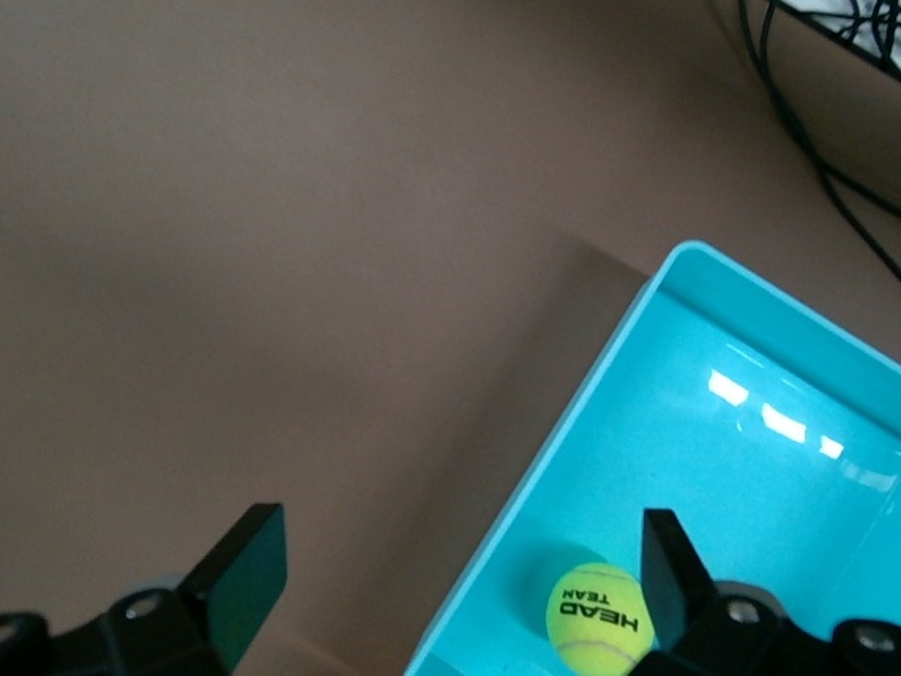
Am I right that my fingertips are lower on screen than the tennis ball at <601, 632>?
No.
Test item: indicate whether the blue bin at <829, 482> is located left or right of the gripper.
Should be right.
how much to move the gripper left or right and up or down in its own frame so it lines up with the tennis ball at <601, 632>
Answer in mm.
It's 67 mm right and 155 mm down.
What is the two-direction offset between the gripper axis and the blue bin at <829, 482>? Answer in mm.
Shift 235 mm right and 96 mm down.
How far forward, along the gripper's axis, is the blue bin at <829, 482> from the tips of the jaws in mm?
The blue bin at <829, 482> is 244 mm ahead.
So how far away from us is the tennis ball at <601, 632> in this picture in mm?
353 mm.
